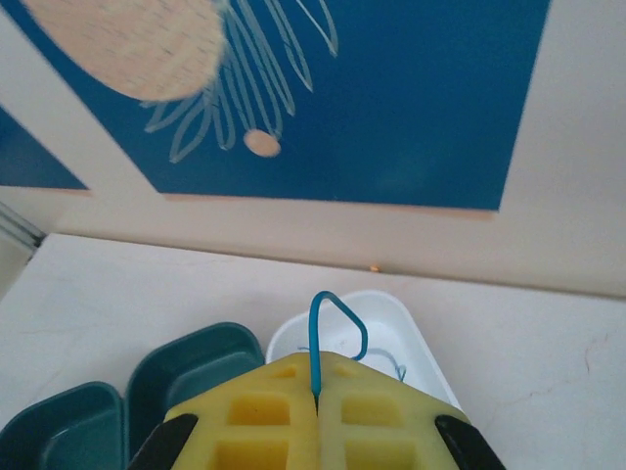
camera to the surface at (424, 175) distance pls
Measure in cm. 36.1
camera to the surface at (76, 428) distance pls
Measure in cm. 48.4
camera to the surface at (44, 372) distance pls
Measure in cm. 54.8
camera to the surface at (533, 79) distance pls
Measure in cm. 25.8
